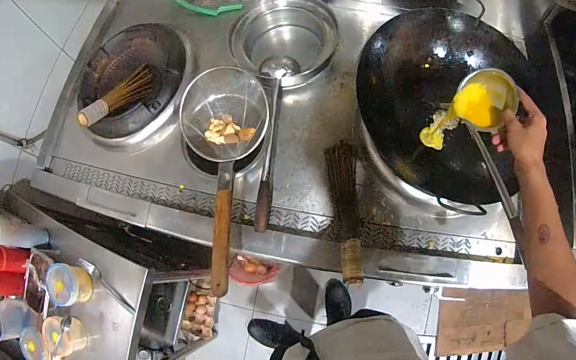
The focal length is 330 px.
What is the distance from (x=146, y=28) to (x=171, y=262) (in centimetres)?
76.5

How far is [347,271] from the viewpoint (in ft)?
2.130

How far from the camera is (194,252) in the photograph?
1064mm

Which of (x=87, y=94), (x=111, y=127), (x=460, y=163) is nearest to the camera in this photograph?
(x=460, y=163)

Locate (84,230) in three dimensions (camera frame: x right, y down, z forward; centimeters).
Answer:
(-64.9, 16.9, 90.3)

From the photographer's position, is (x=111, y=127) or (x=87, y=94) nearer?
(x=111, y=127)

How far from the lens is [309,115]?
842mm

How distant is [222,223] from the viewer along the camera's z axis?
0.648m

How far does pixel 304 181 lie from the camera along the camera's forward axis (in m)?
0.797

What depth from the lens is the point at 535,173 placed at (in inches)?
15.04

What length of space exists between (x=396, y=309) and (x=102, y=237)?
4.028 feet

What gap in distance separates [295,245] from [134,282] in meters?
0.386

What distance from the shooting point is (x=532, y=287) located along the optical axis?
35.7 cm

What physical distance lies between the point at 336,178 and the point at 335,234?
0.131m

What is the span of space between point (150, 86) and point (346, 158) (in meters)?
0.574

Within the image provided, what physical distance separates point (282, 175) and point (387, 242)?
298mm

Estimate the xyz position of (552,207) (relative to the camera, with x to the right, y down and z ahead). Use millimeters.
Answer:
(367, 45, 353)

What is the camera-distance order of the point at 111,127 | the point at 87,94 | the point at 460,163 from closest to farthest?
the point at 460,163
the point at 111,127
the point at 87,94

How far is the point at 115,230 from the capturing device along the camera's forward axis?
92.6 cm

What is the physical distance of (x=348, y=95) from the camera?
2.803 feet

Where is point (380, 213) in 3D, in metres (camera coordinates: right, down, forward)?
(0.216, 0.079, 0.753)

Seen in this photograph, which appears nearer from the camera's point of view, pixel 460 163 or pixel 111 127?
pixel 460 163
